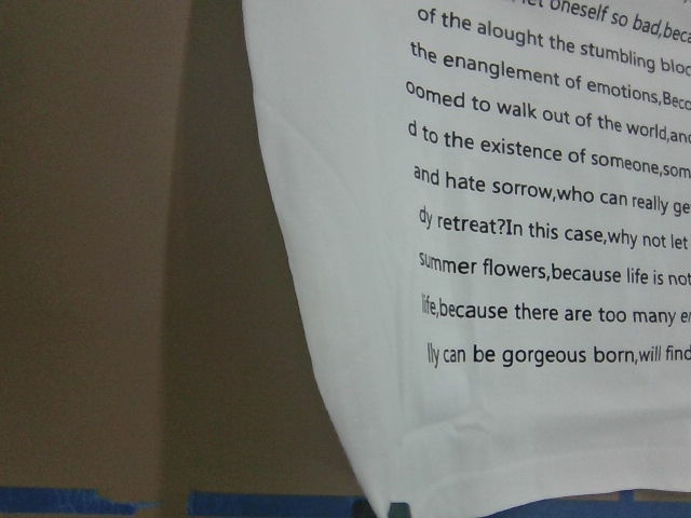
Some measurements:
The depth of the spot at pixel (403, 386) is 21.4 centimeters.
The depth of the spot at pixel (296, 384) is 23.4 centimeters.
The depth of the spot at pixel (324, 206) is 20.7 centimeters.
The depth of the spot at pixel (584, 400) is 24.0 centimeters.
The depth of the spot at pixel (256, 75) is 21.3 centimeters.
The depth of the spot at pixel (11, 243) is 21.1 centimeters.
